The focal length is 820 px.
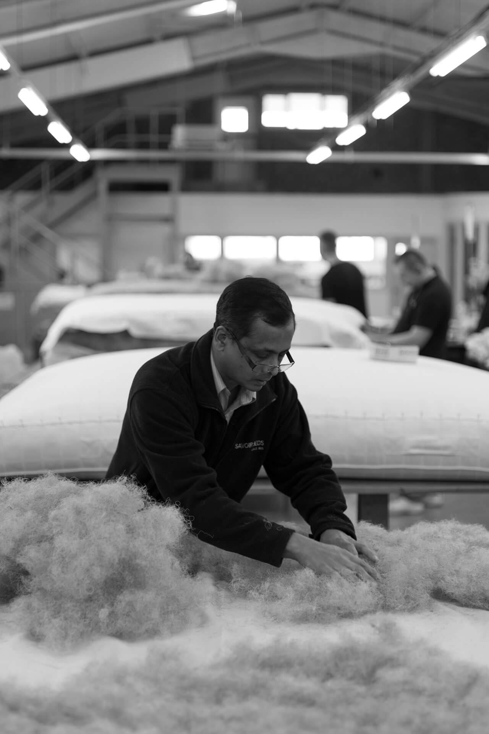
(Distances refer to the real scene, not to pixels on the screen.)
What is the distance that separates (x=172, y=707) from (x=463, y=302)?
12807 mm

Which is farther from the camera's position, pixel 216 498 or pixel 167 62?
pixel 167 62

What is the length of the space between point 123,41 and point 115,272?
372 cm

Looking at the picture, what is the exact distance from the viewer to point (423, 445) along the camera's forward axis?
2197 mm

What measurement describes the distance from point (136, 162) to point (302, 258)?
320cm

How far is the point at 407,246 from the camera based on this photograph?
13.9 metres

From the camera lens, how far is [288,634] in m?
1.37

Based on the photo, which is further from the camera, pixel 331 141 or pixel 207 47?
pixel 207 47

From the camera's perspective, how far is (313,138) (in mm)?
14008

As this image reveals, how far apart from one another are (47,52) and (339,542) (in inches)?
394

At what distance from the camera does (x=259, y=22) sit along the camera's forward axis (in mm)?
11164

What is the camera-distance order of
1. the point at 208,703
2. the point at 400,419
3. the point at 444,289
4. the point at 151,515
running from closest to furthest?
the point at 208,703 → the point at 151,515 → the point at 400,419 → the point at 444,289

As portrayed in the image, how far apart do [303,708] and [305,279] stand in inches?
480

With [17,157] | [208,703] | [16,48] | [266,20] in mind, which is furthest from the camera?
[17,157]

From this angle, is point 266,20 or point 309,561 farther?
point 266,20

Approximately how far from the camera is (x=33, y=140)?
45.8 ft

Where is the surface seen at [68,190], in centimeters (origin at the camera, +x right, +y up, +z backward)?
(-303, 304, -1413)

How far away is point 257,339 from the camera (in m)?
1.54

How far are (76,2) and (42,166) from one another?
17.6 ft

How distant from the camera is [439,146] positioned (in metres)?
14.2

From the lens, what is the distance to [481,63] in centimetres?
1042

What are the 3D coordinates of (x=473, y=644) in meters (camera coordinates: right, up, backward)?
(0.38, -0.46, -1.37)

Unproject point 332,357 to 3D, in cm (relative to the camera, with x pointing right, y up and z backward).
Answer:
(28, 3, -263)
